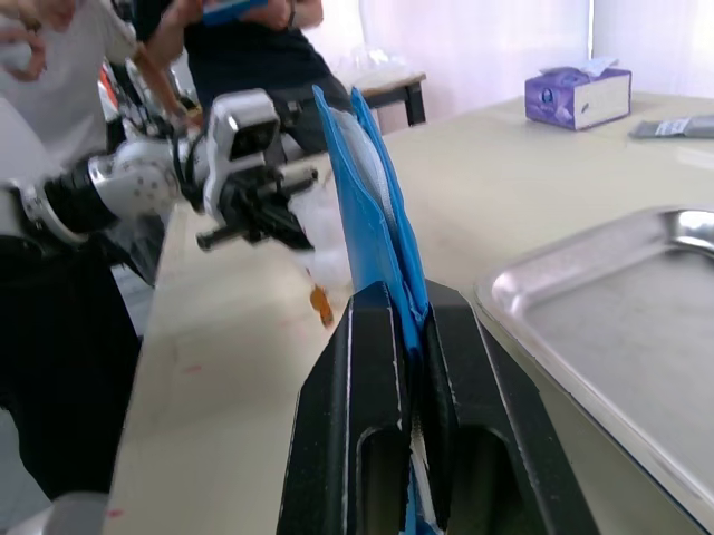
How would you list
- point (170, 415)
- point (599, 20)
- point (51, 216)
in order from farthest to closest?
point (599, 20) → point (51, 216) → point (170, 415)

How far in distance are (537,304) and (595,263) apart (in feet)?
0.210

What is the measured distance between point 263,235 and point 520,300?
205 millimetres

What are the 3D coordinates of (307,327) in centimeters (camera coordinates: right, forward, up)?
(-4.2, 36.9, -5.3)

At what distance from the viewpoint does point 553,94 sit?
2.141 ft

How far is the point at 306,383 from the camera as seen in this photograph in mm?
65

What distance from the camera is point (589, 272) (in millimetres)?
339

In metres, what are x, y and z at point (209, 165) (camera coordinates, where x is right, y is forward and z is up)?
(-0.120, 0.354, 0.080)

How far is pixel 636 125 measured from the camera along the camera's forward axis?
59.6cm

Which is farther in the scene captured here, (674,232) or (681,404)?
(674,232)

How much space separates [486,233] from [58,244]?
40.2 centimetres

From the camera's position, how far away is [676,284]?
31.0cm

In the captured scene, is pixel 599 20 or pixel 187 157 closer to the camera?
pixel 187 157

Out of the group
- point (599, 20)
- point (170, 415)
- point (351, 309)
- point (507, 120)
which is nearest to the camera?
point (351, 309)

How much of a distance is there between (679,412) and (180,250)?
1.907ft

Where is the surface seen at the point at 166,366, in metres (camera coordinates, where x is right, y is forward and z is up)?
(-0.162, 0.371, -0.087)

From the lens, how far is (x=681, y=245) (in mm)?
341

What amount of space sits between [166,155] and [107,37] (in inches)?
28.00

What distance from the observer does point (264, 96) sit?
0.344 meters

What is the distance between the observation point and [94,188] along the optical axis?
14.79 inches

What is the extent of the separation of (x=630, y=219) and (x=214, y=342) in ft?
1.185

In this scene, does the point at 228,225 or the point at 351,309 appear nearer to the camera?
the point at 351,309

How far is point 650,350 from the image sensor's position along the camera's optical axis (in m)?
0.264
